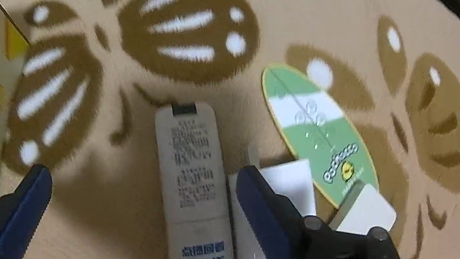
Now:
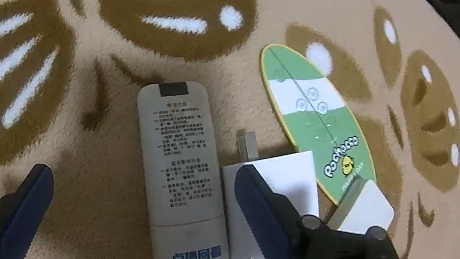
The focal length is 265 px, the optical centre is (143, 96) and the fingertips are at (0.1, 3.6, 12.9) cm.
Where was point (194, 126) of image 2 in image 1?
[201, 140]
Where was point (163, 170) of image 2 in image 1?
[174, 177]
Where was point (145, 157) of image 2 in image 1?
[160, 167]
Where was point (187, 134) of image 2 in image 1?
[195, 147]
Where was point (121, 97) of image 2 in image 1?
[142, 118]
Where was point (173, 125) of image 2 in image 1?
[183, 140]
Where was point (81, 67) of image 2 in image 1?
[108, 94]
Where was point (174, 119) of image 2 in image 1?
[184, 134]
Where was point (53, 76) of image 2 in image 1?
[85, 101]
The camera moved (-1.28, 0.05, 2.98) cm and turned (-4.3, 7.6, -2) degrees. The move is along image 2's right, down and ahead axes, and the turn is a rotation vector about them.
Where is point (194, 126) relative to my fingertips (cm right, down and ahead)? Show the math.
Match in image 1: (201, 140)
Lens distortion: small
Without the rotation = (201, 140) rotated by (4.3, -7.6, 2) degrees = (163, 120)
Shift in x = 163 - 194 = -31 px
Pixels from centre = 163 - 143 = 20 px
Depth = (focal length · move right - pixels from centre · move ahead) / shift = (265 · (-1.28) - 20 · 2.98) / (-31) = (-339.2 - 59.6) / (-31) = -398.8 / (-31) = 12.9 cm
Right of the camera = (x - centre x) · depth / focal length = (194 - 143) · 12.9 / 265 = 2.5 cm
Down from the camera = (y - centre y) · depth / focal length = (126 - 96) · 12.9 / 265 = 1.5 cm
Offset = (right, down, depth) - fingertips = (2.5, 1.5, 12.9) - (0.1, 3.6, 12.9) = (2.4, -2.1, 0.0) cm
Would the fingertips close on that exact spot? no
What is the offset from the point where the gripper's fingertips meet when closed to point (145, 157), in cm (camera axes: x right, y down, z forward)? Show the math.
Match in image 1: (160, 167)
Lens distortion: small
Without the rotation = (160, 167) rotated by (4.3, -7.6, 2) degrees = (123, 146)
Shift in x = 123 - 145 = -22 px
Pixels from centre = 123 - 143 = -20 px
Depth = (focal length · move right - pixels from centre · move ahead) / shift = (265 · (-1.28) - (-20) · 2.98) / (-22) = (-339.2 - (-59.6)) / (-22) = -279.6 / (-22) = 12.7 cm
Right of the camera = (x - centre x) · depth / focal length = (145 - 143) · 12.7 / 265 = 0.1 cm
Down from the camera = (y - centre y) · depth / focal length = (157 - 96) · 12.7 / 265 = 2.9 cm
Offset = (right, down, depth) - fingertips = (0.1, 2.9, 12.7) - (0.1, 3.6, 12.9) = (0.0, -0.7, -0.2) cm
Would the fingertips close on that exact spot? yes
